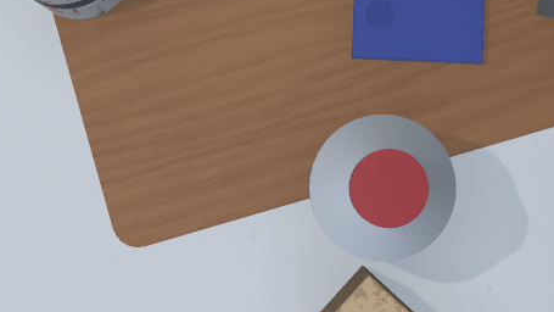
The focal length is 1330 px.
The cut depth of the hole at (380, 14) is 0.004 metres.
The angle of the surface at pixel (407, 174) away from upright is 90 deg.
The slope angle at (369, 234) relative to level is 59 deg.
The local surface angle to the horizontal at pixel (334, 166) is 59 deg.
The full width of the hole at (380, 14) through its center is 0.014 metres.
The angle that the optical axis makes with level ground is 88 deg.
